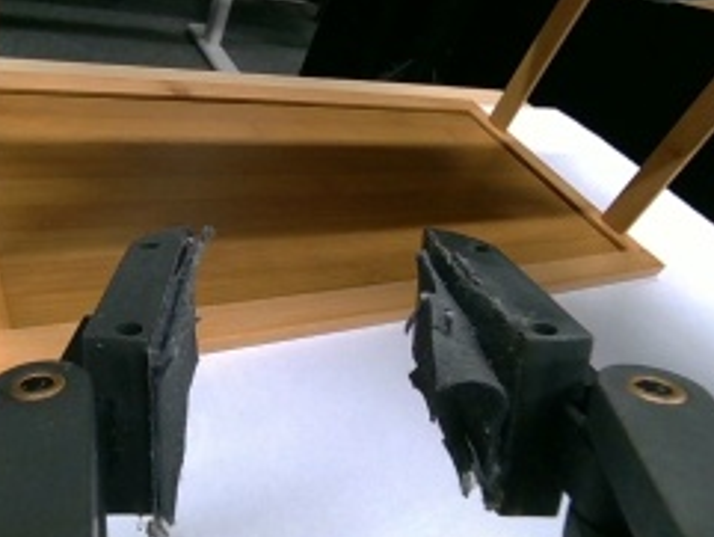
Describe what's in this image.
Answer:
Two worn black gripper fingers are held open in front of an empty wooden panel with a raised frame and upright posts, resting on a white surface.
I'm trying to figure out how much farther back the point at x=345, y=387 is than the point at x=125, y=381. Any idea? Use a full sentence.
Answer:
The point at x=345, y=387 sits deeper in the scene than the point at x=125, y=381, by 23.1 centimetres.
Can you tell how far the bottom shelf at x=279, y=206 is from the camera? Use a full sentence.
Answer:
From the viewpoint of this photo, the bottom shelf at x=279, y=206 is 38.0 centimetres away.
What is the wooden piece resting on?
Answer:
It's on a white surface.
